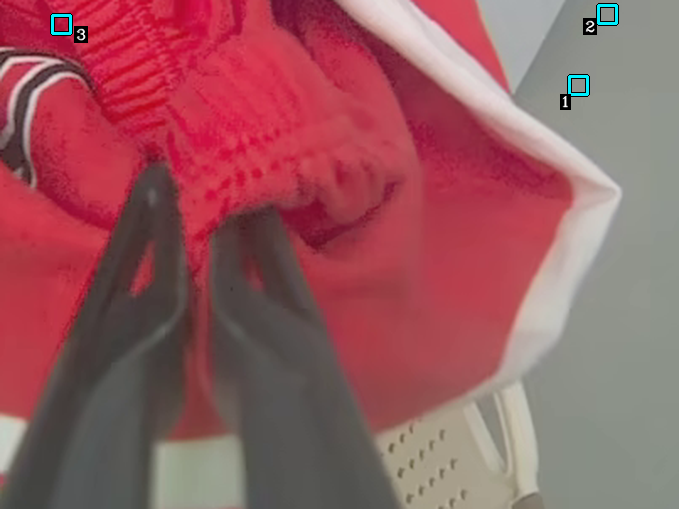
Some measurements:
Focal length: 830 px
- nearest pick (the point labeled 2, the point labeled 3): point labeled 3
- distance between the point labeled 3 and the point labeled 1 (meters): 0.536
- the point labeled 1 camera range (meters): 0.640
